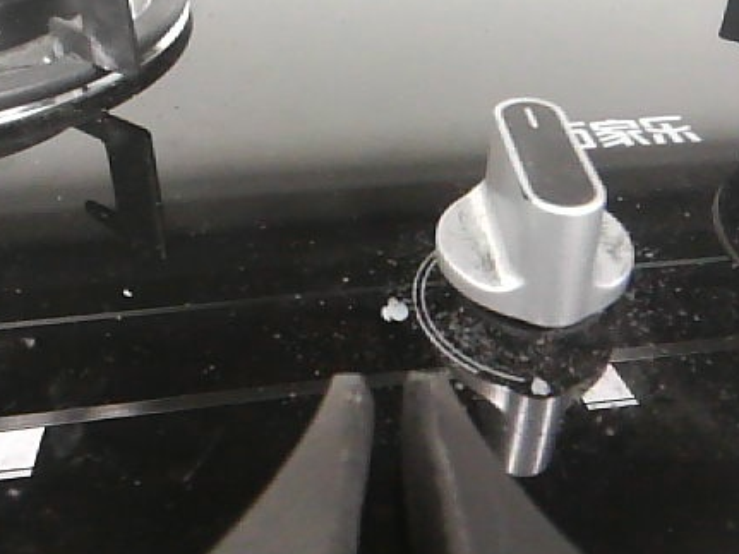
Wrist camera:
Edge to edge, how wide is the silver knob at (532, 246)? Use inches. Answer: 1.5 inches
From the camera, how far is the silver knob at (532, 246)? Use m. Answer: 0.163 metres
